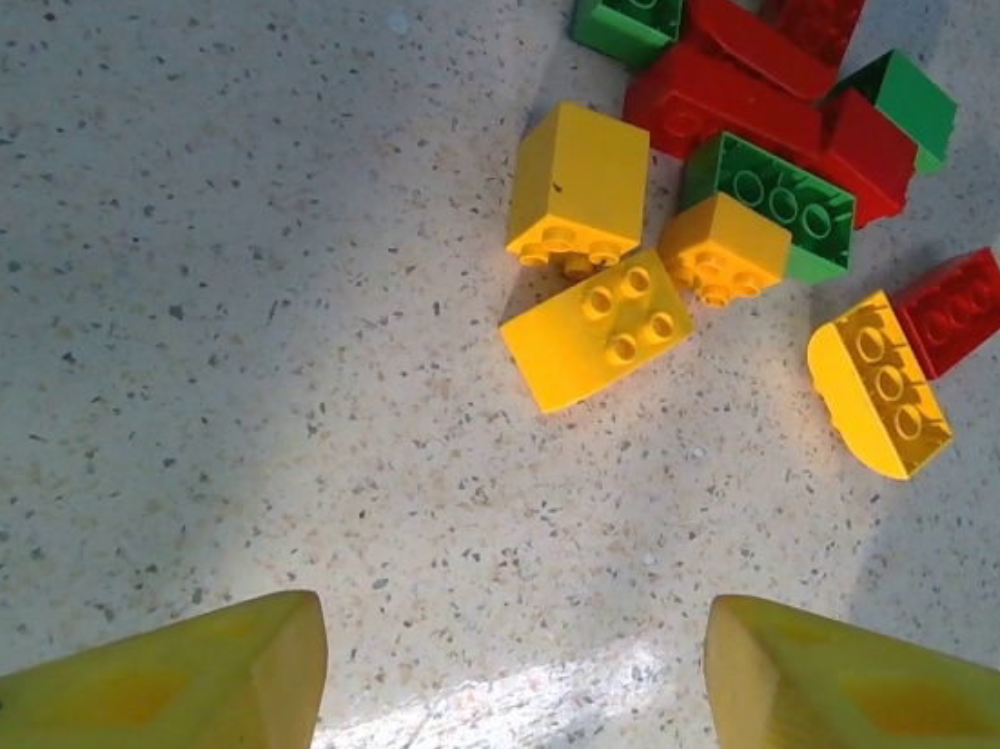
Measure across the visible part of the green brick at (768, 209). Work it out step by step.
Actual size ≈ 7.0 cm
Endpoints: (686, 168), (850, 250)
Size in the image = sqrt((850 - 686)^2 + (250 - 168)^2) = 183 px
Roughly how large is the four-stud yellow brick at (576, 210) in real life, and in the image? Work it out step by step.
Actual size ≈ 4.9 cm
Endpoints: (569, 274), (589, 112)
Size in the image = sqrt((589 - 569)^2 + (274 - 112)^2) = 163 px
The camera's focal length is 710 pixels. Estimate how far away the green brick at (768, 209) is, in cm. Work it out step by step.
Distance from the camera = focal length * actual size / size in the image = 710 * 7.0 / 183 = 27.2 cm
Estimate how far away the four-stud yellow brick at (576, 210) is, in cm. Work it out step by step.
Distance from the camera = focal length * actual size / size in the image = 710 * 4.9 / 163 = 21.3 cm
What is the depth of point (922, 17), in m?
0.334
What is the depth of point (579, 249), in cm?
21.9
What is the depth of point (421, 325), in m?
0.214
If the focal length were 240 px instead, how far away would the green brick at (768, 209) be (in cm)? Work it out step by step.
Distance from the camera = focal length * actual size / size in the image = 240 * 7.0 / 183 = 9.2 cm
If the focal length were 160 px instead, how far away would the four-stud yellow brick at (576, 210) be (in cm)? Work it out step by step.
Distance from the camera = focal length * actual size / size in the image = 160 * 4.9 / 163 = 4.8 cm
